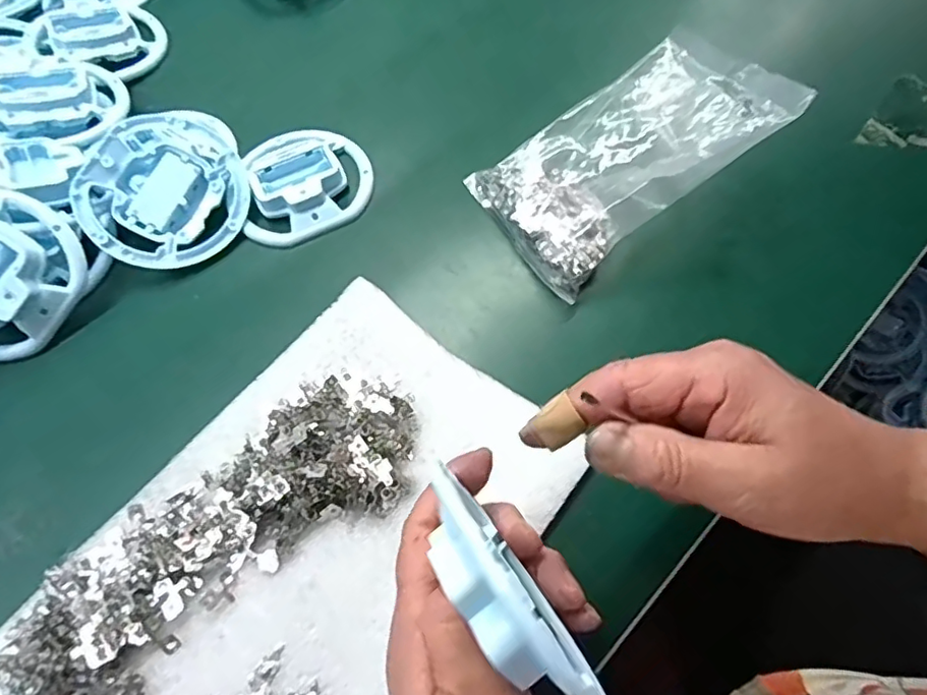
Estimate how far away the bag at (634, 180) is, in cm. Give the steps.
Opposite edges: (538, 279), (783, 75)
Real size ≈ 21.5 cm
Size in the image = √((783 - 538)² + (279 - 75)²) = 319 px
Focal length ≈ 590 px
Distance = focal length · real size / size in the image = 590 · 21.5 / 319 = 39.8 cm
